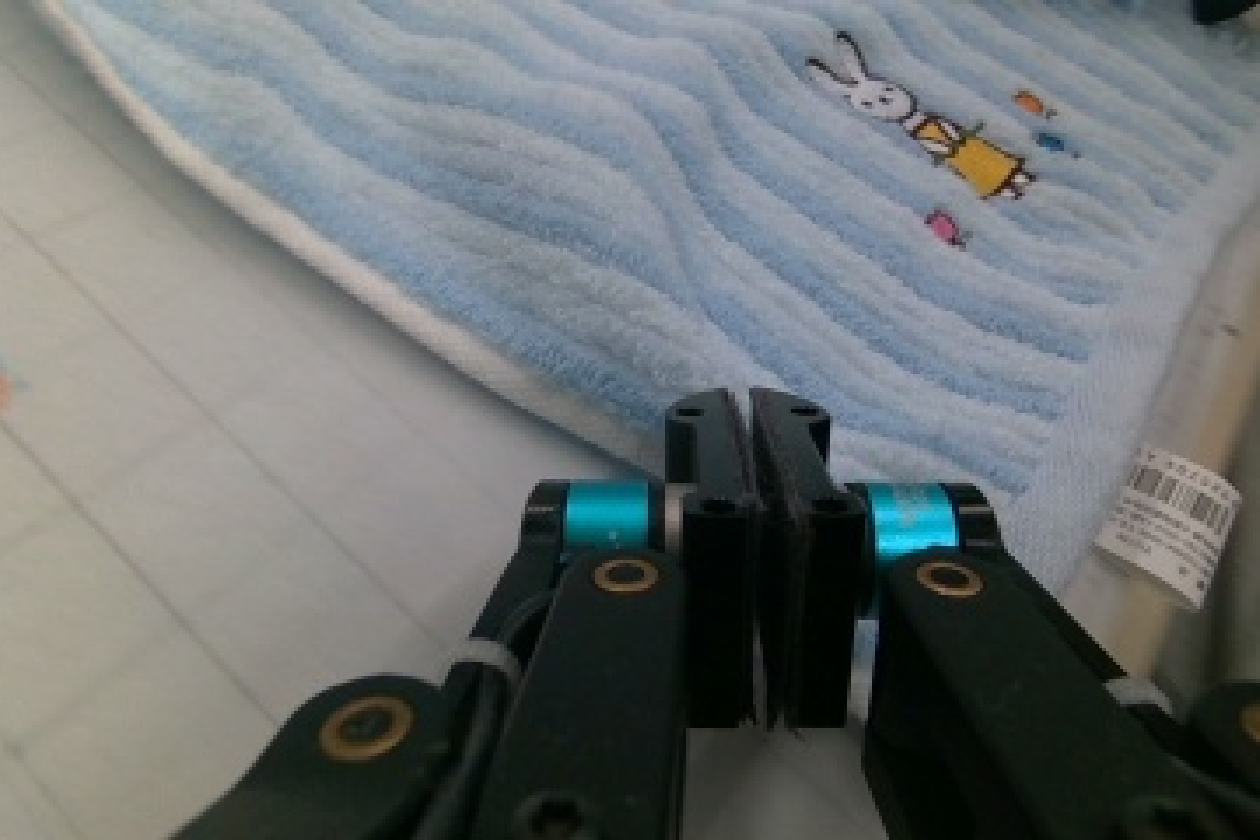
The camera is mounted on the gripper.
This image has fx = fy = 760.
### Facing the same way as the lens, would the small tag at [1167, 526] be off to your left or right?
Right

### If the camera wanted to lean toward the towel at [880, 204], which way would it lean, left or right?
Right

